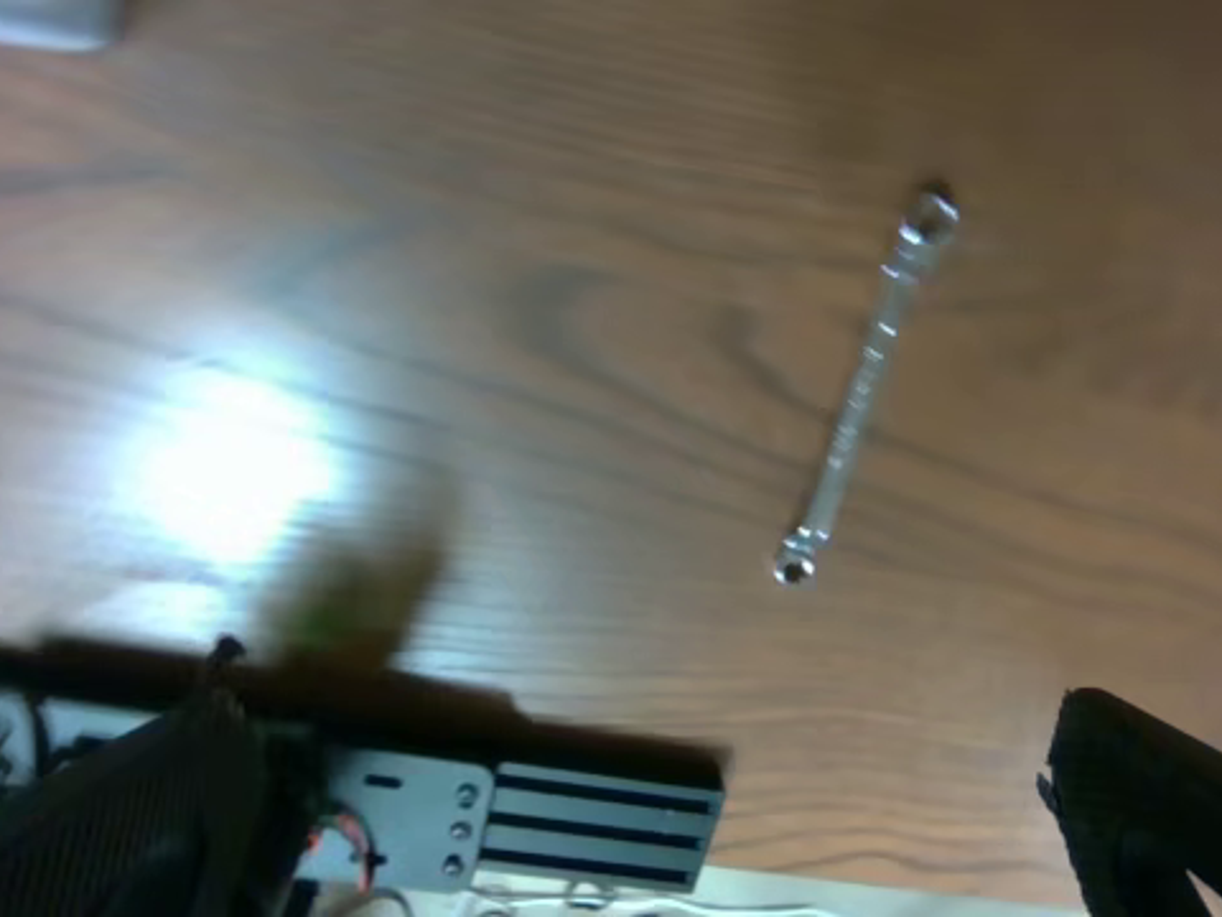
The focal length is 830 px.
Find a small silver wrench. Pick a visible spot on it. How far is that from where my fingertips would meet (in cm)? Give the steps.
Where the fingertips would meet: pixel (645, 758), depth ≈ 9.5 cm
Small silver wrench: pixel (935, 217), depth ≈ 31.5 cm
Ahead = object depth − fingertip depth = 31.5 − 9.5 = 22.0 cm
Right of the fingertips ≈ 11.1 cm
Down from the fingertips ≈ -12.5 cm
Distance = √(ahead² + right² + down²) = √(22.0² + 11.1² + (-12.5)²) = 27.6 cm
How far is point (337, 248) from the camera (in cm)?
29.9
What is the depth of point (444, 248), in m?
0.303
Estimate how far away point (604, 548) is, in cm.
34.6
